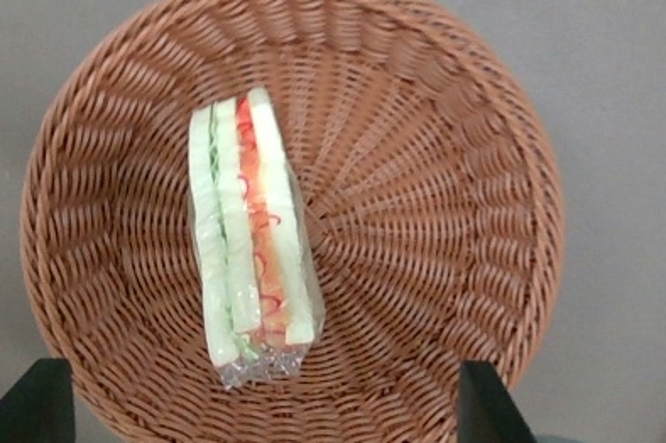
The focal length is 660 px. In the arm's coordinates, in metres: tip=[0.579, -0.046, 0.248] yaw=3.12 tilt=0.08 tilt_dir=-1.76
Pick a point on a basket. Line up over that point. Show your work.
Basket: at (452, 239)
Going straight down, the gripper lands at: (286, 249)
Offset right in the picture ~ 0.096 m
Offset up in the picture ~ -0.016 m
Picture right, in the arm's axes = (cos(yaw), sin(yaw)) = (cos(3.12), sin(3.12)) = (-1.000, 0.022)
Picture up, in the arm's axes = (-sin(yaw), cos(yaw)) = (-0.022, -1.000)
Move = offset right * picture right + offset up * picture up = 0.096 * (-1.000, 0.022) + (-0.016) * (-0.022, -1.000) = (-0.096, 0.018) m
Target = tip + move = (0.579, -0.046) + (-0.096, 0.018) = (0.483, -0.028) m
Distance to move = sqrt((-0.096)**2 + 0.018**2) = 0.098 m
Already lined up (within 0.02 m)? 0.098 >= 0.02, so no
